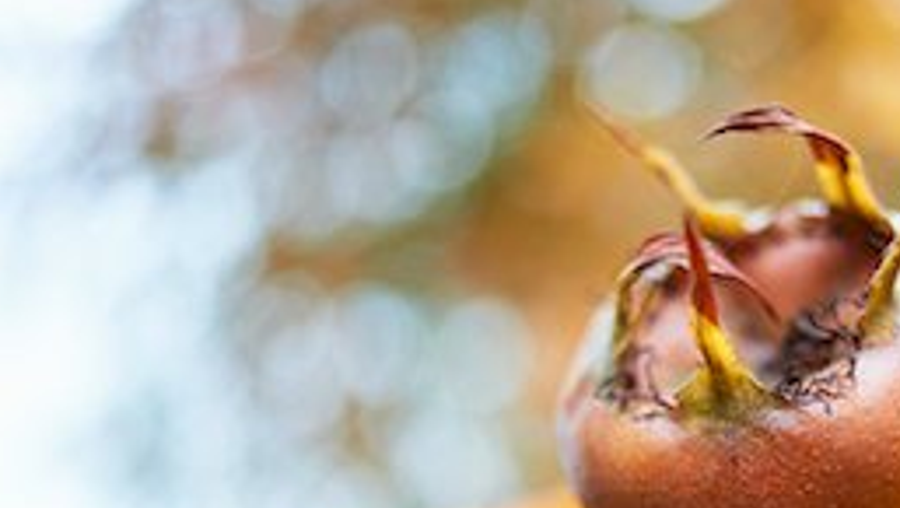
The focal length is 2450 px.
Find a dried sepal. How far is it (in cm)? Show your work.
Position in the image: (716, 348)
Edges: (688, 218), (730, 415)
Size in pixels = sqrt((730 - 688)^2 + (415 - 218)^2) = 201 px
True size: about 1.6 cm
Distance from the camera = focal length * true size / size in pixels = 2450 * 1.6 / 201 = 19.5 cm
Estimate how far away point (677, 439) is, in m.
0.19
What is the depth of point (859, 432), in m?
0.19
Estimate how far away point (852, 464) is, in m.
0.19
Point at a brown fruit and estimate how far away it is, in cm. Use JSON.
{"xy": [793, 408], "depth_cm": 19.0}
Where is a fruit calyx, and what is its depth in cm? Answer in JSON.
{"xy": [761, 289], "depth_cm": 21.2}
